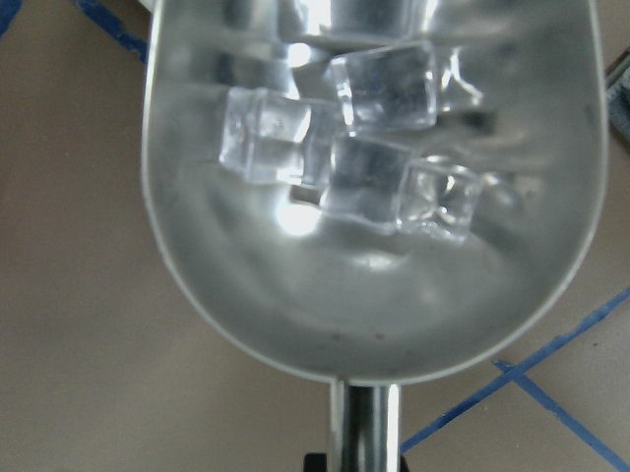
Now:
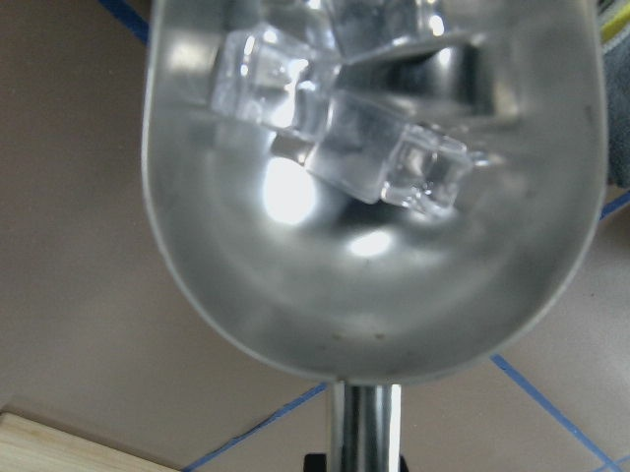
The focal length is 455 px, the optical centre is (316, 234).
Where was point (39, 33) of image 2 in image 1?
[91, 102]
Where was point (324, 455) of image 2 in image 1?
on the gripper
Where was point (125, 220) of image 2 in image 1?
[168, 281]
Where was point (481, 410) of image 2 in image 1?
out of view
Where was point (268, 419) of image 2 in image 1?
out of view
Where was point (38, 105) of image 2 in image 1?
[88, 170]
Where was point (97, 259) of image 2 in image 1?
[141, 322]
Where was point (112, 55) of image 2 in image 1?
hidden
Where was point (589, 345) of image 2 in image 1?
out of view
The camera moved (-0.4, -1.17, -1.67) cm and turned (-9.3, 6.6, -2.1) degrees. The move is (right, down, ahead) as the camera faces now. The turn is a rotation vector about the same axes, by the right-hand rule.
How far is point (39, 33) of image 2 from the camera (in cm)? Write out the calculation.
In image 1: (91, 102)
Lens distortion: small
Without the rotation = (91, 102) rotated by (9.3, -6.6, 2.1) degrees = (10, -6)
Shift in y = -6 - 33 = -39 px
Pixels from centre = -6 - 234 = -240 px
Depth = (focal length * move down - pixels from centre * move ahead) / shift = (455 * (-1.17) - (-240) * (-1.67)) / (-39) = (-532.35 - 400.8) / (-39) = -933.15 / (-39) = 23.9 cm
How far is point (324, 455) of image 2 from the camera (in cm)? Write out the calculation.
In image 1: it moves with the camera, so can't triangulate
Estimated depth: about 12.2 cm
